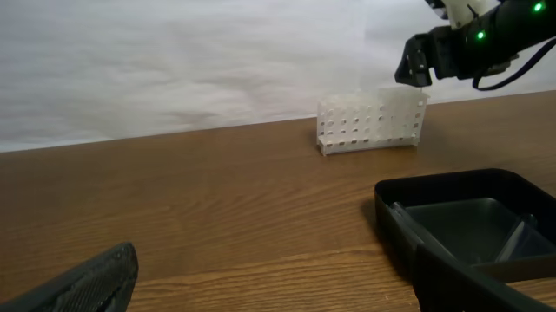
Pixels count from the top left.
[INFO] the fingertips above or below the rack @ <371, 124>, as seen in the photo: below
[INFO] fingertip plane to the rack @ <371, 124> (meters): 0.39
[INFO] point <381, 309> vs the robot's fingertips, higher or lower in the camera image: lower
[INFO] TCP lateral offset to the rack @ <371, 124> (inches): right: 6
